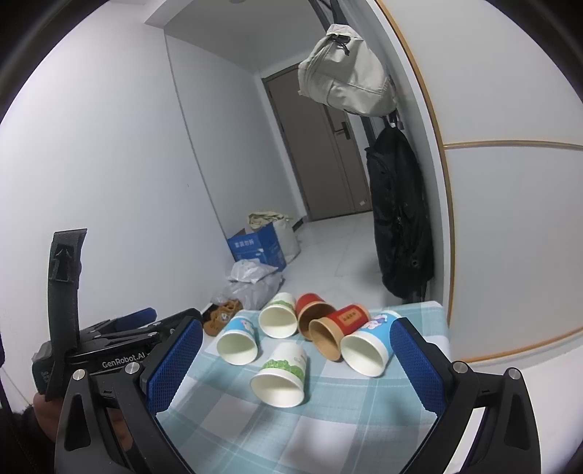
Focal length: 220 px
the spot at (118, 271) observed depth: 881 millimetres
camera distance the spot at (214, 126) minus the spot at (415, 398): 1411 millimetres
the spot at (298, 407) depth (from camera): 253 millimetres
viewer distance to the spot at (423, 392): 67 millimetres
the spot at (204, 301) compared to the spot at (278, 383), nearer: the spot at (278, 383)
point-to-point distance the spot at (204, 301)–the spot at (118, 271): 624 millimetres
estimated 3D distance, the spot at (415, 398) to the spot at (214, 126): 2070 millimetres
